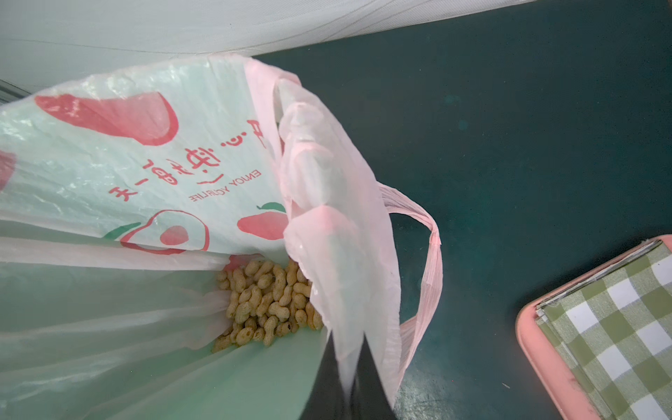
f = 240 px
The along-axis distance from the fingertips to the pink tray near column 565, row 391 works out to 3 in.
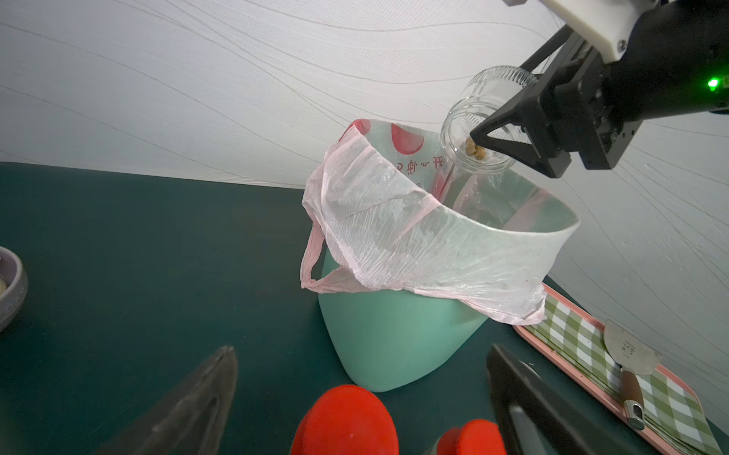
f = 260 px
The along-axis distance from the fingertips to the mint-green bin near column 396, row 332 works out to 4 in.
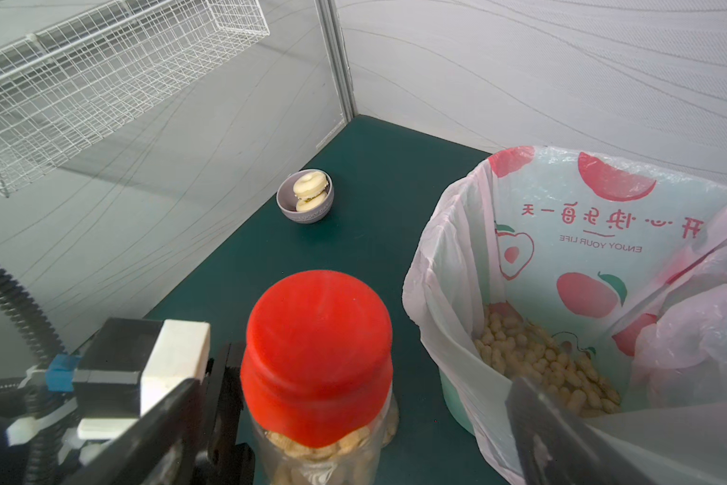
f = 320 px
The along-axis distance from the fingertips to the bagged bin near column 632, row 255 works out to 7 in.
